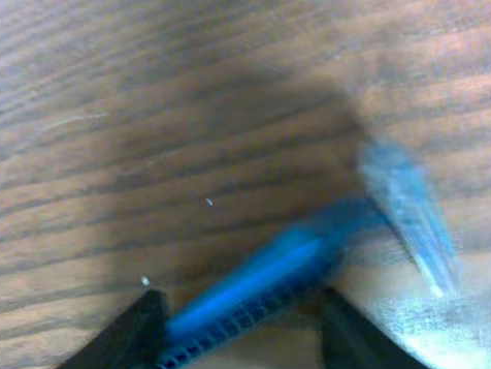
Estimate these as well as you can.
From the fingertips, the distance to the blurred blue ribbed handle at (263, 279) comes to 1.7 centimeters.
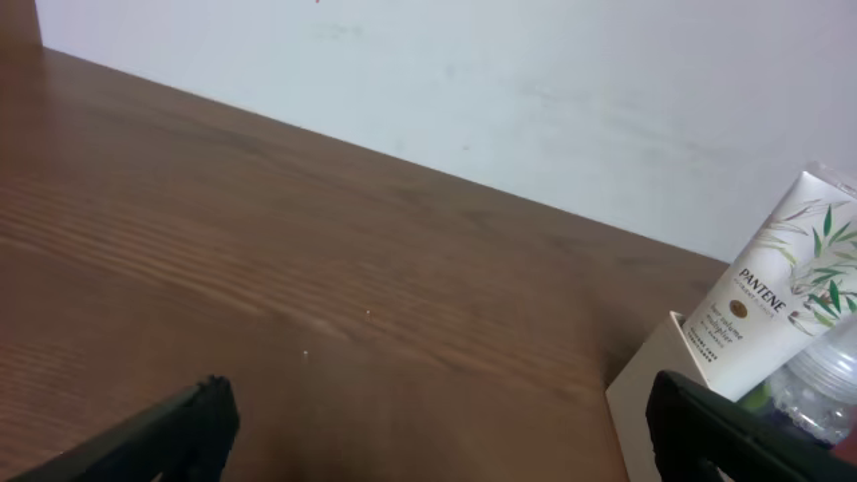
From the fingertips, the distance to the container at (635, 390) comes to 27.5 centimeters.
